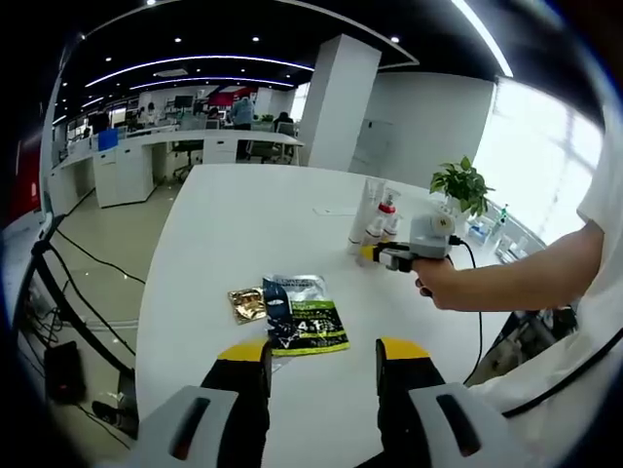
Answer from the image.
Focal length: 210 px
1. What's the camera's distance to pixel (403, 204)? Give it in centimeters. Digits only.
95.8
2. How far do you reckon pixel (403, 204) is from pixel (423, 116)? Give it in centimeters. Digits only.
237.1
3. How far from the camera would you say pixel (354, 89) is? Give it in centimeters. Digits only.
221.0
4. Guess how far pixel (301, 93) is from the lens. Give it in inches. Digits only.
177.7
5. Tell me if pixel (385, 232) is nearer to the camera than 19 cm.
No
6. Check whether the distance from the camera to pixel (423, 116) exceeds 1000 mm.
Yes
